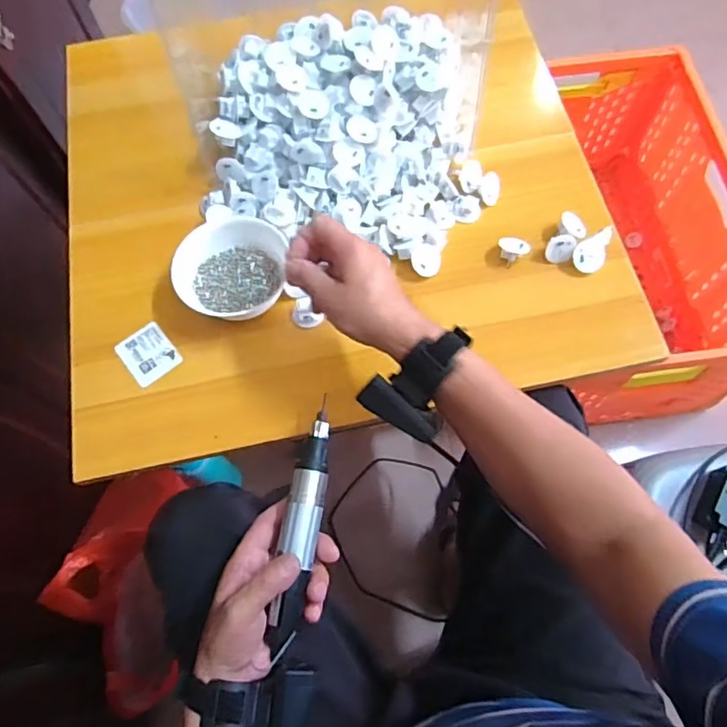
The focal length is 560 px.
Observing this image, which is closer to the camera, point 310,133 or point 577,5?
point 310,133

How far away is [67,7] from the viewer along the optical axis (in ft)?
3.02

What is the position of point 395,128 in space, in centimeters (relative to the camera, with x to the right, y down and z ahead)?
(3.8, -26.1, 63.5)

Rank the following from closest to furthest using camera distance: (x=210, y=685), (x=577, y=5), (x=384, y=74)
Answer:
(x=210, y=685) → (x=384, y=74) → (x=577, y=5)

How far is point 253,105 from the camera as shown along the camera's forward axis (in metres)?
0.63

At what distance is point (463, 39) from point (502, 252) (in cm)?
24.3

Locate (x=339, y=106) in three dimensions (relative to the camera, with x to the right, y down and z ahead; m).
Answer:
(-0.024, -0.279, 0.623)

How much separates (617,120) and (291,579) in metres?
1.15

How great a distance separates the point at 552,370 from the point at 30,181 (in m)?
0.74

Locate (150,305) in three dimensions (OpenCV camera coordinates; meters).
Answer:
(-0.226, -0.061, 0.606)

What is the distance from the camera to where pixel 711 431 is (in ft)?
3.40

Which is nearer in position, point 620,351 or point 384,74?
point 620,351

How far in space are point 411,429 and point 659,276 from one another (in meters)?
0.94

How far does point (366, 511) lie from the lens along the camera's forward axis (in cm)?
101.3

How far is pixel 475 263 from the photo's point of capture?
606 mm

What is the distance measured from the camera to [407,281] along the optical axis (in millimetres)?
601

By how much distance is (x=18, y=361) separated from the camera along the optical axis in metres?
0.74

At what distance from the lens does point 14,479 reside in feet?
2.12

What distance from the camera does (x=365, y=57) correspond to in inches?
23.89

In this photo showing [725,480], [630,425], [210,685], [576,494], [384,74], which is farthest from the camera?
[630,425]

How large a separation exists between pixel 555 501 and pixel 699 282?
0.84m

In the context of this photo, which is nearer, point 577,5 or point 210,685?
point 210,685

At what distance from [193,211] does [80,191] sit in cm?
13.1
